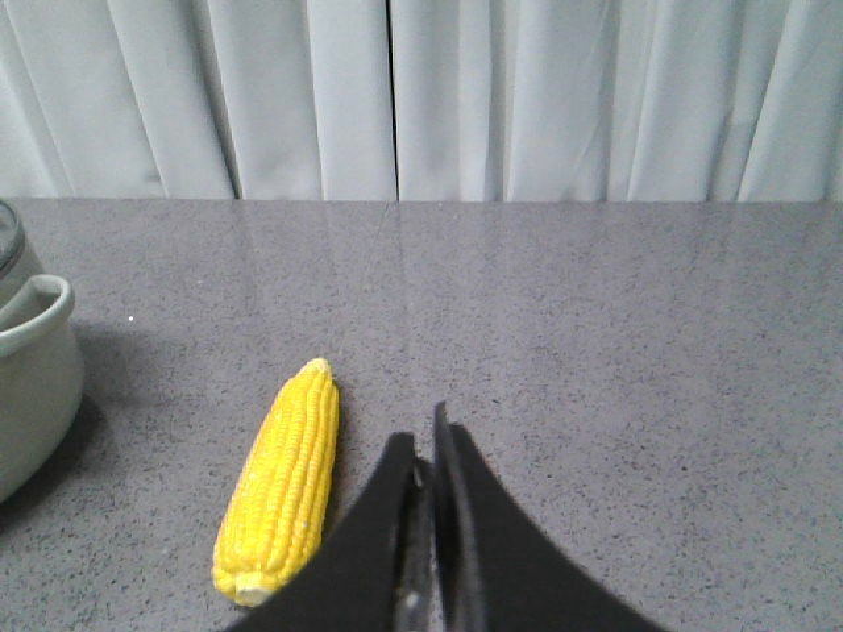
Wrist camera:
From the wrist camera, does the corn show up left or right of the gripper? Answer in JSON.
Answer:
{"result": "left"}
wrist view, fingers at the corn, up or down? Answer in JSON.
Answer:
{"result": "down"}
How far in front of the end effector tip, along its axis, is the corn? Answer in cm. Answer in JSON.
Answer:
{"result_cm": 16}
